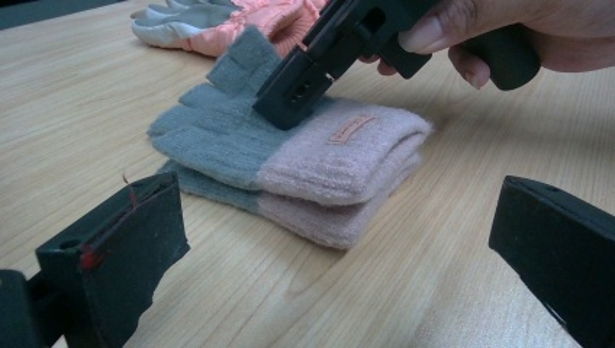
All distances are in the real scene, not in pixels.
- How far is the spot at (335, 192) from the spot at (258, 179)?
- 3.9 centimetres
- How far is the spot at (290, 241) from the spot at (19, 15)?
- 172.3 centimetres
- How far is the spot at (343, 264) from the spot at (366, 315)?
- 2.4 centimetres
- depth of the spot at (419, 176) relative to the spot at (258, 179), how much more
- 3.3 centimetres
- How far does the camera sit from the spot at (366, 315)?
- 12.3 centimetres
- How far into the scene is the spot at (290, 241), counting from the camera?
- 14.8 centimetres
